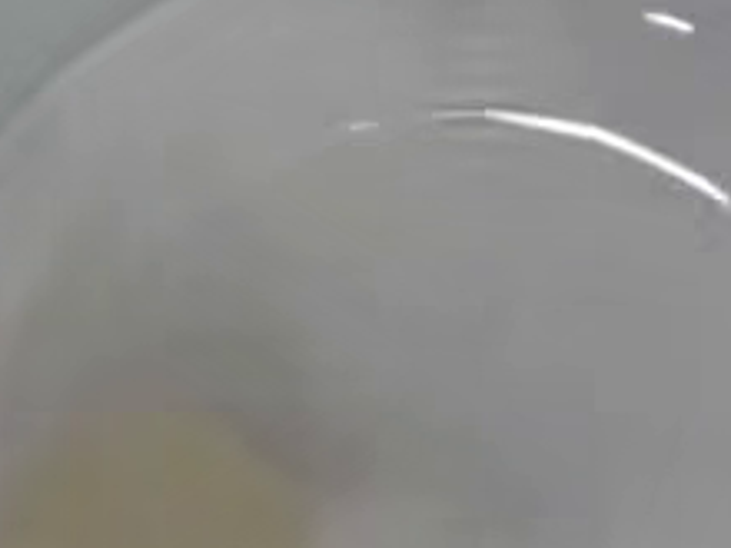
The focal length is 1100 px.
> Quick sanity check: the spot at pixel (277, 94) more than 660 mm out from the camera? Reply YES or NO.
NO
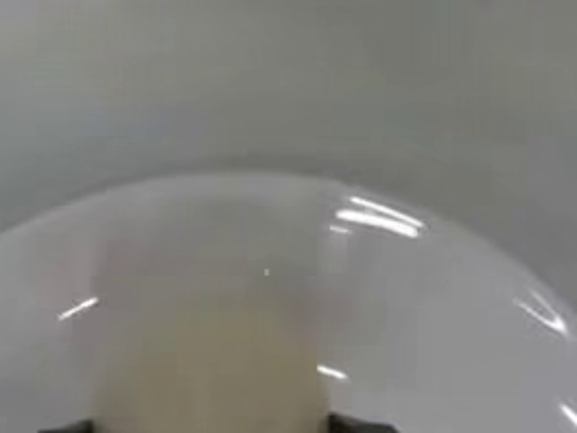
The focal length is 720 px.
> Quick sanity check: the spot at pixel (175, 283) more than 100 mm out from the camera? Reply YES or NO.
YES
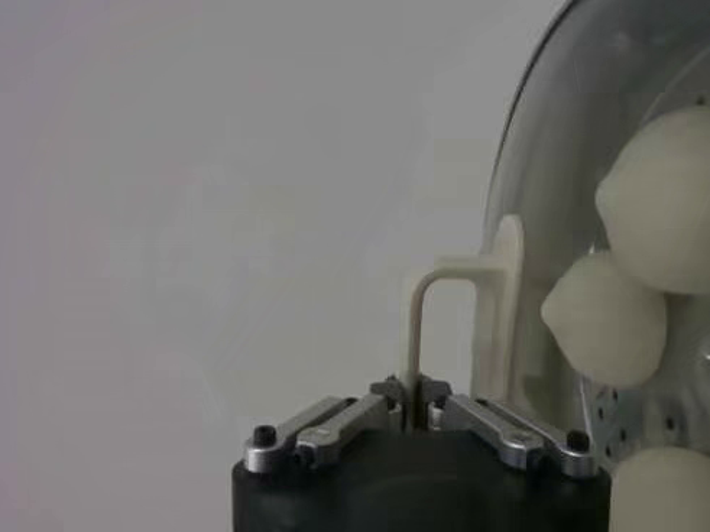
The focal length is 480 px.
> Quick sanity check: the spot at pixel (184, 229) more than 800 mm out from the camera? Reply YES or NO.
NO
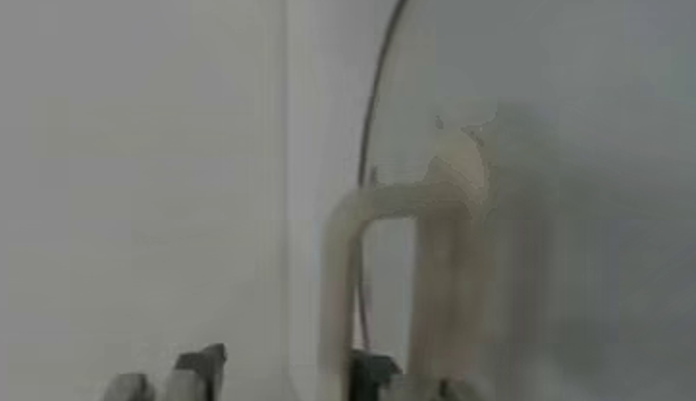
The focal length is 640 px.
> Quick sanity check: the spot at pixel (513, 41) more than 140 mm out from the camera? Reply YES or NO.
YES
